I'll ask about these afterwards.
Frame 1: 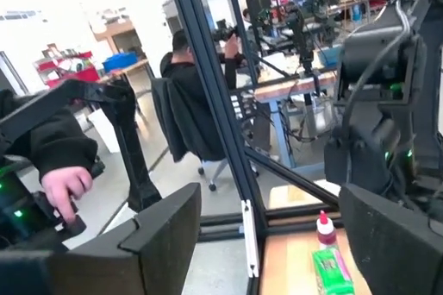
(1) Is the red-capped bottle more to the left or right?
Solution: right
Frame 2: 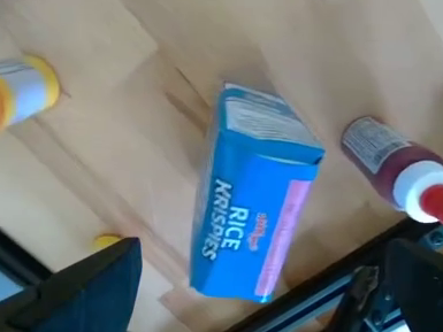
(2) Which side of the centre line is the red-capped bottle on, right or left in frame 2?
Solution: right
